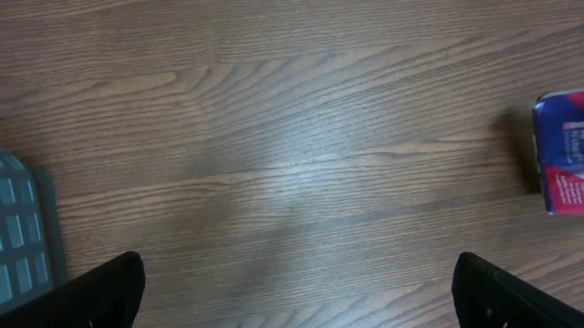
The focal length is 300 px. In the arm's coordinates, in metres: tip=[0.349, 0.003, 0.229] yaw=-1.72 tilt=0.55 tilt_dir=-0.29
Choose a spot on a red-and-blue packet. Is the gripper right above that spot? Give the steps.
Red-and-blue packet: at (558, 108)
Going straight down, the gripper lands at: (275, 213)
Offset right in the image ≈ 0.283 m
Offset up in the image ≈ 0.110 m
Image right, in the arm's axes = (cos(yaw), sin(yaw)) = (cos(-1.72), sin(-1.72)) = (-0.149, -0.989)
Image up, in the arm's axes = (-sin(yaw), cos(yaw)) = (0.989, -0.149)
Move = offset right × image right + offset up × image up = 0.283 × (-0.149, -0.989) + 0.110 × (0.989, -0.149) = (0.067, -0.296) m
Target = tip + move = (0.349, 0.003) + (0.067, -0.296) = (0.416, -0.293) m
Length of the move = √(0.067² + (-0.296)²) = 0.303 m
Lined up (within 0.02 m)? 0.303 ≥ 0.02, so no
